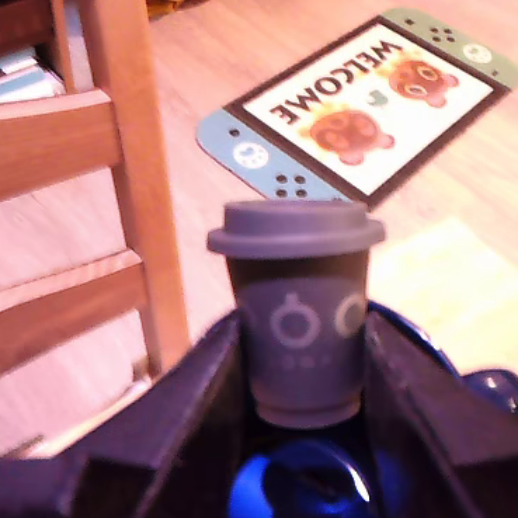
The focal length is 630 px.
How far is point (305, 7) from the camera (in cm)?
173.7
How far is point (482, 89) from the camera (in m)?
1.569
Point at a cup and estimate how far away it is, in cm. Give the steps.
Pixel: (296, 251)
Edges: (296, 201), (296, 427)
Size in the image = 427 - 201 = 226 px
True size: about 4.2 cm
Distance = focal length * true size / size in the image = 630 * 4.2 / 226 = 11.7 cm
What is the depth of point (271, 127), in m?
1.393
